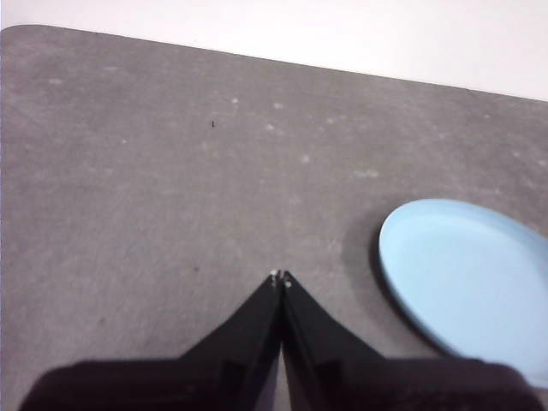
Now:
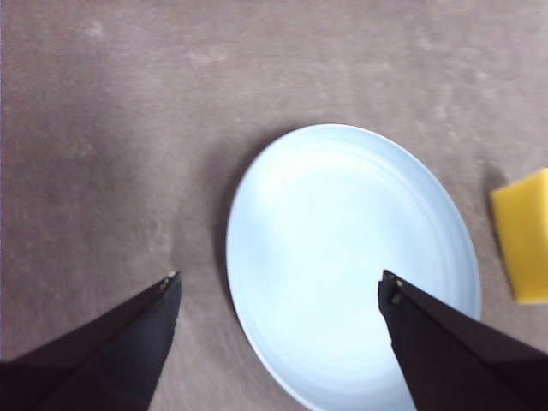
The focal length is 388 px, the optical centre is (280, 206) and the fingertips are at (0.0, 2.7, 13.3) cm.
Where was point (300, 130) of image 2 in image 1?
[428, 200]
